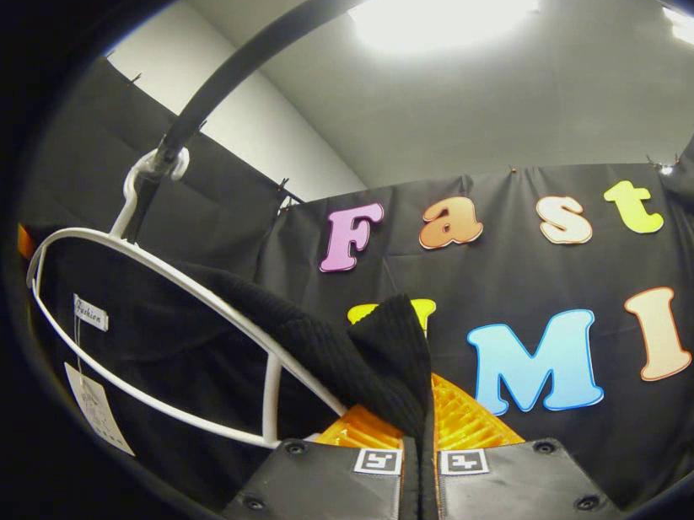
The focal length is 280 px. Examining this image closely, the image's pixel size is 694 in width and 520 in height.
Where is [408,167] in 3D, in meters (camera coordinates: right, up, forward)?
(0.628, 1.154, 2.744)

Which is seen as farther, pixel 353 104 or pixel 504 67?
pixel 353 104

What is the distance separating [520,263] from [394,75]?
199.9 centimetres

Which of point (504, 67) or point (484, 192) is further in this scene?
point (504, 67)

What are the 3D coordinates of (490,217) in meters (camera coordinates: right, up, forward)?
(0.492, 0.171, 0.835)

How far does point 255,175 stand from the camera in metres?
1.525

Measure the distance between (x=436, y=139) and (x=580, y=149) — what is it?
4.643 feet

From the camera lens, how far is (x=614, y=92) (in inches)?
34.90

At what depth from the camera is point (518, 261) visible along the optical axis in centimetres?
68.6

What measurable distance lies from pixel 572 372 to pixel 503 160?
243.8 centimetres

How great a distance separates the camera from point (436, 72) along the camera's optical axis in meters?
1.533

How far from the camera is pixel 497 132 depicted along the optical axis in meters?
1.870

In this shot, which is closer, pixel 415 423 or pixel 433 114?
pixel 415 423

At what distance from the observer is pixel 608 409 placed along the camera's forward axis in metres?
0.301

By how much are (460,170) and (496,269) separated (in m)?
2.218

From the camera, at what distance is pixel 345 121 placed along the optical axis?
94.38 inches

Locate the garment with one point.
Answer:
[156,344]

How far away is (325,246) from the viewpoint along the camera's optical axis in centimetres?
116.8
